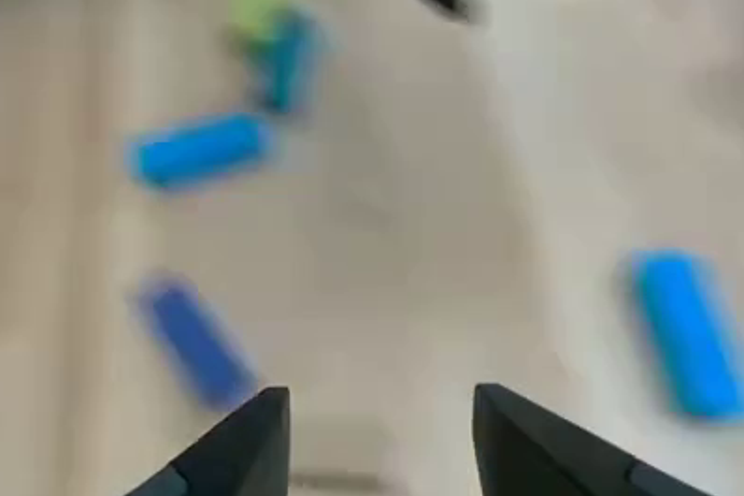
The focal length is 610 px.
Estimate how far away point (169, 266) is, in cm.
33.4
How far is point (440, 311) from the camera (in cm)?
29.8
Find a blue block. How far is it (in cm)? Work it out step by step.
Pixel: (694, 337)
Endpoints: (660, 252), (723, 418)
Span in the image = √((723 − 660)² + (418 − 252)²) = 178 px
Actual span ≈ 7.7 cm
Depth = focal length × actual span ÷ span in the image = 610 × 7.7 ÷ 178 = 26.4 cm
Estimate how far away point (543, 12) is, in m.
0.369
